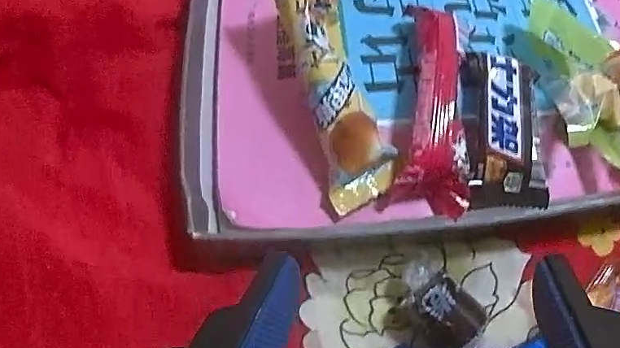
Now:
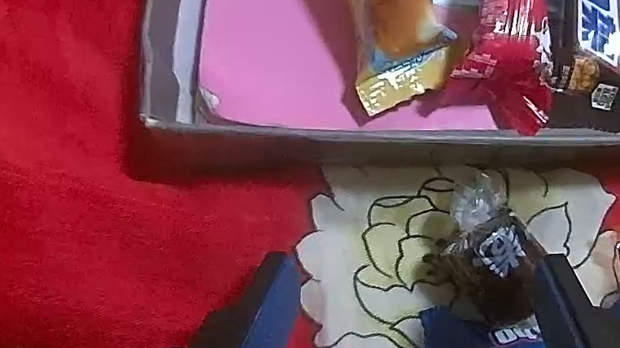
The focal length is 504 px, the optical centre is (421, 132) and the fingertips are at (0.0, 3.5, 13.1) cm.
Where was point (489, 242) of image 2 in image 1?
[428, 295]
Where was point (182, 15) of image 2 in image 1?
[202, 153]
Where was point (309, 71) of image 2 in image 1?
[295, 187]
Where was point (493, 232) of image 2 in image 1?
[430, 289]
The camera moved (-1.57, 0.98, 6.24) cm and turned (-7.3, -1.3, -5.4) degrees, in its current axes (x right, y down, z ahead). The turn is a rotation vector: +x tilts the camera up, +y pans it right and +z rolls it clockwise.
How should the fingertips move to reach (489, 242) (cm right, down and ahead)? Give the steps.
In image 1: (428, 295)
Lens distortion: small
With the camera's turn undone = (428, 295) rotated by (7.3, 1.3, 5.4) degrees = (427, 227)
Parallax in x = 427 − 489 = -62 px
Pixels from centre = 427 − 421 = 6 px
Depth = (focal length × move right − pixels from centre × move ahead) ÷ parallax = (504 × (-1.57) − 6 × 6.24) ÷ (-62) = (-791.28 − 37.44) ÷ (-62) = -828.72 ÷ (-62) = 13.4 cm
Right of the camera = (x − centre x) × depth ÷ focal length = (489 − 421) × 13.4 ÷ 504 = 1.8 cm
Down from the camera = (y − centre y) × depth ÷ focal length = (242 − 132) × 13.4 ÷ 504 = 2.9 cm
From the fingertips = (right, down, depth) − fingertips = (1.8, 2.9, 13.4) − (0.0, 3.5, 13.1) = (1.8, -0.6, 0.3) cm
Between the fingers? yes
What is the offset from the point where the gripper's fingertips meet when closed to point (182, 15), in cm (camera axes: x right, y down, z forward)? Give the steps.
In image 1: (202, 153)
Lens distortion: too large to triangulate
Depth ≈ 13.2 cm
Right of the camera ≈ -6.9 cm
Down from the camera ≈ -3.4 cm
From the fingertips = (right, down, depth) − fingertips = (-6.9, -3.4, 13.2) − (0.0, 3.5, 13.1) = (-6.9, -6.9, 0.1) cm
Between the fingers? no
